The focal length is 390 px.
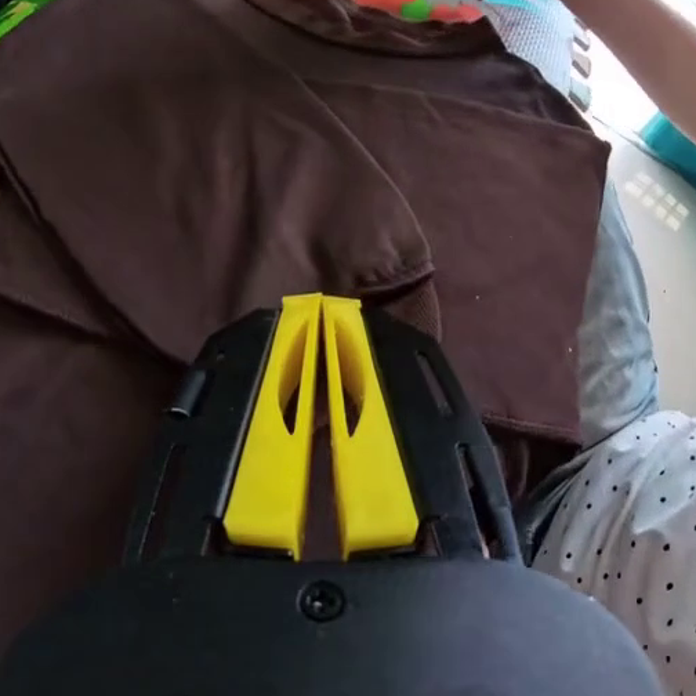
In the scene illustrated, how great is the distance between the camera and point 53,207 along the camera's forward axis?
22.4 cm

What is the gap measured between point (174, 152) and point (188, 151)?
0.01 m

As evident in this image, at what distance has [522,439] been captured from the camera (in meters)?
0.28

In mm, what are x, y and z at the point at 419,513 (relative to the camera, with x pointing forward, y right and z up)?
(69, 13, -31)

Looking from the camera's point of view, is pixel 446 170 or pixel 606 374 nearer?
pixel 446 170

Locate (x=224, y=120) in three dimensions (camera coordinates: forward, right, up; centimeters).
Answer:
(27.6, -10.3, 18.7)

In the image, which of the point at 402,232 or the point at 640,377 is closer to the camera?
the point at 402,232

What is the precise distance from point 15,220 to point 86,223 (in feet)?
0.24

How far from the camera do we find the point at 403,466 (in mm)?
76

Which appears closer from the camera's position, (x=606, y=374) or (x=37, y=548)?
(x=37, y=548)

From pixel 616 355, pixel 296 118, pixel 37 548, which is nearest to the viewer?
pixel 37 548

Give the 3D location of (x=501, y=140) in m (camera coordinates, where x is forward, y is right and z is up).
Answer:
(0.323, 0.152, 0.196)

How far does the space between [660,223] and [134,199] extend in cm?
229.1

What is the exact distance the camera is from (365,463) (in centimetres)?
7.7

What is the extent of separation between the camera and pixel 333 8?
33.9 centimetres

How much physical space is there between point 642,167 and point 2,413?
2.62 metres

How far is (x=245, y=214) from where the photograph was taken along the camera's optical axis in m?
0.26

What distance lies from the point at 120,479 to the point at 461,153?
36.8 cm

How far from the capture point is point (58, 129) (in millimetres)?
241

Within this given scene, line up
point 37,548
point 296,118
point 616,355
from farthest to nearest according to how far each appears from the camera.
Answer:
1. point 616,355
2. point 296,118
3. point 37,548

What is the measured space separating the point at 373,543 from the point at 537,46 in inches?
24.05

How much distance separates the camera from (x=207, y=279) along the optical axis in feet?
0.79

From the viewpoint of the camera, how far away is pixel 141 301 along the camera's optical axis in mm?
223
